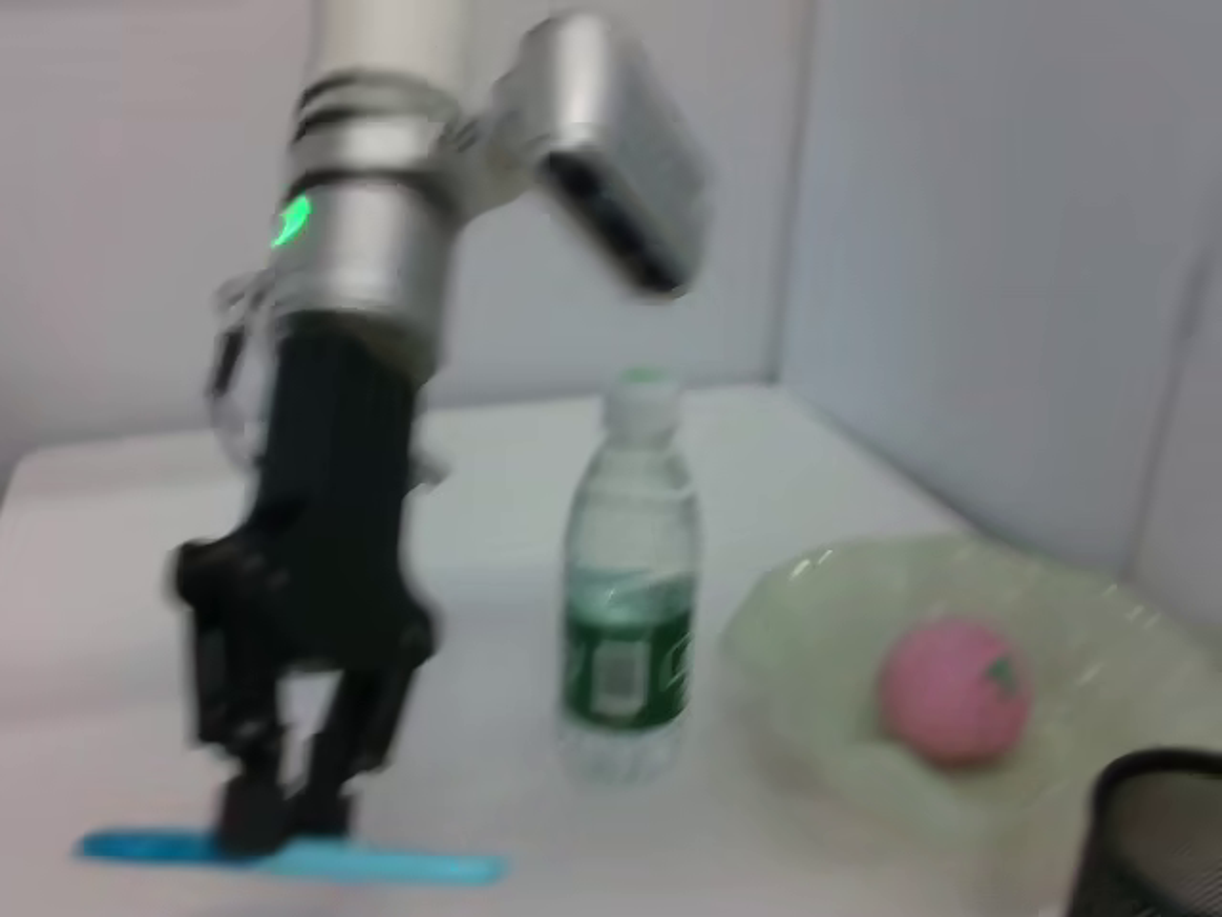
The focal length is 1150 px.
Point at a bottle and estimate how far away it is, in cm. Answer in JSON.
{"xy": [634, 520], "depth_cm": 47.6}
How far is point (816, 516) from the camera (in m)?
0.77
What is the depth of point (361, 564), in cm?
37.5
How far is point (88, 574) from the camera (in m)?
0.68
